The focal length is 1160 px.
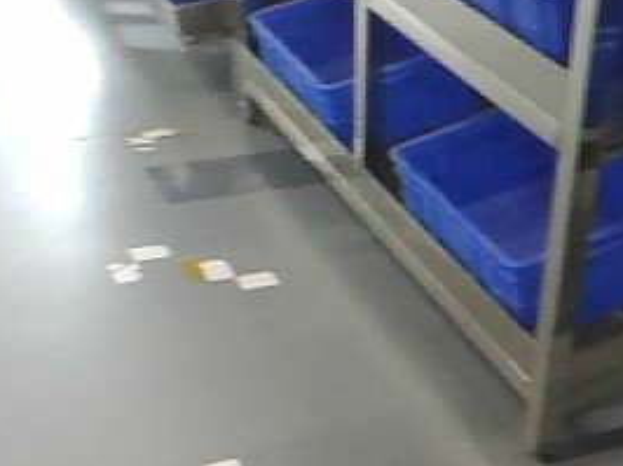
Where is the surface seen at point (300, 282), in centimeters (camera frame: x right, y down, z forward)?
(-1.8, 8.7, 205.7)

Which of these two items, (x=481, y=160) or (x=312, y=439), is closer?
(x=312, y=439)

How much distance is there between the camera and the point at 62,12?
3257 mm

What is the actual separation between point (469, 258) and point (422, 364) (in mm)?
229

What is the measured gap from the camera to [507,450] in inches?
65.06

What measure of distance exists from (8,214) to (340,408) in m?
0.860

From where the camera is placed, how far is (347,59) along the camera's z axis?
2.439 metres

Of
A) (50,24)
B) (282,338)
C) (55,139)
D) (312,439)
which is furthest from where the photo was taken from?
(50,24)

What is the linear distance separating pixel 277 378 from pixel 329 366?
0.282 feet

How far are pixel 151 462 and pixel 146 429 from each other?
2.88 inches

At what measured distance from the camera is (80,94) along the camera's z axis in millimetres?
2779

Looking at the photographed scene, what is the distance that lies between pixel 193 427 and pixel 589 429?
586mm

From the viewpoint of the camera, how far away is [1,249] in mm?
2142

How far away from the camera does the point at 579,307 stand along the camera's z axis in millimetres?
1512

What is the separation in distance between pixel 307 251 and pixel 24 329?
527 mm

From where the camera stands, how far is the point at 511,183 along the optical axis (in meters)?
1.976

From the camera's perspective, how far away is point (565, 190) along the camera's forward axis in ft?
4.700

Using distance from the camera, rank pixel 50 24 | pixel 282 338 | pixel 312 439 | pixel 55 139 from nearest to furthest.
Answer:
pixel 312 439, pixel 282 338, pixel 55 139, pixel 50 24

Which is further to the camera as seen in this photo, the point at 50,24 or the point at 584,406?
the point at 50,24

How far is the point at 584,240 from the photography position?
146.6 cm

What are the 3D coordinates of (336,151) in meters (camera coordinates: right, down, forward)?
(0.047, -0.152, 2.169)

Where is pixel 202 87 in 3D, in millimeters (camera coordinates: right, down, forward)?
(-255, -344, 2834)

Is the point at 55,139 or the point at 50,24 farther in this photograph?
the point at 50,24
